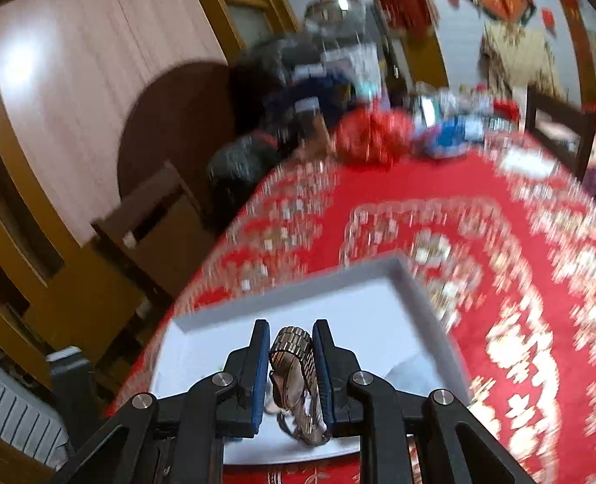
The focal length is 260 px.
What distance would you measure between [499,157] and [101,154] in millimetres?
1275

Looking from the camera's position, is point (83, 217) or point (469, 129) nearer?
point (469, 129)

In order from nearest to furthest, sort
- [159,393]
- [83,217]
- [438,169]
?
1. [159,393]
2. [438,169]
3. [83,217]

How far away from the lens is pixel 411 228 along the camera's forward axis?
1.317 ft

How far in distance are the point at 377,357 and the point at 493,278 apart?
0.611 ft

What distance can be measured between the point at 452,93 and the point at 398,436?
109.2cm

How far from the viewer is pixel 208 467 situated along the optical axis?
0.135 ft

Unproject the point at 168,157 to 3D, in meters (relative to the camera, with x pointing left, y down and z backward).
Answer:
(0.546, -0.373, -0.995)

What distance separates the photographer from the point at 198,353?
330 mm

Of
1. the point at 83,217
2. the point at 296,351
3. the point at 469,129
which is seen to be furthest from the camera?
the point at 83,217

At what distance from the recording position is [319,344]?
0.101 m

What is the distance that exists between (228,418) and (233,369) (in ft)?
0.070

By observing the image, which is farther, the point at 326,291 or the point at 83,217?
the point at 83,217

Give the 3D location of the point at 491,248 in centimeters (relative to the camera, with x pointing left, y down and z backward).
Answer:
(-28.0, 0.3, -31.0)

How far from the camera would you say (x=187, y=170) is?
106.5 cm

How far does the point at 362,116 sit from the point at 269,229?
0.394m

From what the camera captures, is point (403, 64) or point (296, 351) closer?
point (296, 351)

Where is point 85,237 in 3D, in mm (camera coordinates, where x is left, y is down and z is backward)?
(753, -33, -721)

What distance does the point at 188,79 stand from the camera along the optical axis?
1.056 meters

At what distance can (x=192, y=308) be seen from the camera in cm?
41.7

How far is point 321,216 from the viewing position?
516 millimetres

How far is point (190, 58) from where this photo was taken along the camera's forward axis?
3.742 ft

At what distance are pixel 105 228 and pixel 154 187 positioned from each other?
0.248m
